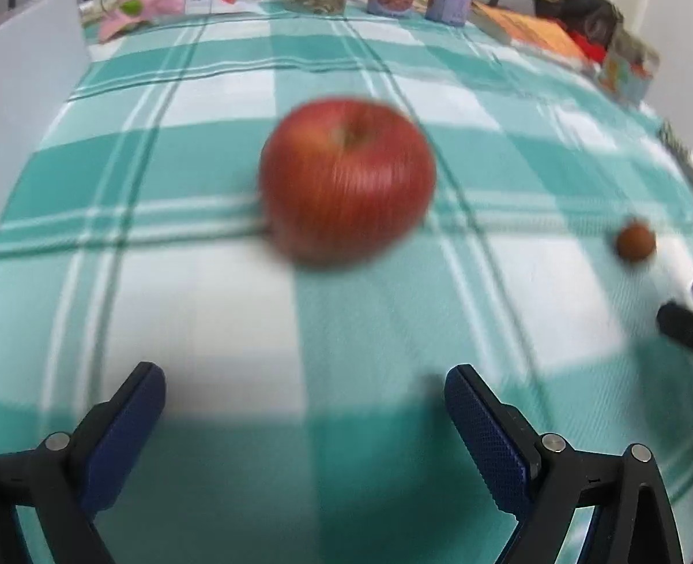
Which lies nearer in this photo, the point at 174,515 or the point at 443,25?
the point at 174,515

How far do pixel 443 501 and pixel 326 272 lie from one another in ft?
0.326

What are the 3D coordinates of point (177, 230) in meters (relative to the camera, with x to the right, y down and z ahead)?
(-0.076, -0.023, 0.148)

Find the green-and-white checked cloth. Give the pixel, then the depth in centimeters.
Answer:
[204, 322], 12.6 centimeters

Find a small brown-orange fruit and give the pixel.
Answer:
(635, 243)

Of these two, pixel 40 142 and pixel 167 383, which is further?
pixel 40 142

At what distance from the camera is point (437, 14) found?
0.406 m

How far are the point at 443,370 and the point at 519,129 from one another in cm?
22.3

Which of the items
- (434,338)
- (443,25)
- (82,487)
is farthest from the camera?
(443,25)

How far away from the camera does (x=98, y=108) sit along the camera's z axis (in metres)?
0.202

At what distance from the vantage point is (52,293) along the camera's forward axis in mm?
119

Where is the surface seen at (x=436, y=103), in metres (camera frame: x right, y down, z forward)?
(0.073, -0.136, 0.245)

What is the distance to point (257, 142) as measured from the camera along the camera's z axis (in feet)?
0.618

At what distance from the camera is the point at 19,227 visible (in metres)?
0.134

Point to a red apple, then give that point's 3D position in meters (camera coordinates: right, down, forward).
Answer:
(347, 179), at (0.001, -0.032, 0.109)

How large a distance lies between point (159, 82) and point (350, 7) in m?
0.335

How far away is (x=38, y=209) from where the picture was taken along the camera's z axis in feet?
0.468

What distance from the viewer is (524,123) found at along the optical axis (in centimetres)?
25.7

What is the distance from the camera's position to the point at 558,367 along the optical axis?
5.33 inches

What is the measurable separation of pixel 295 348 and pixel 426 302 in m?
0.056
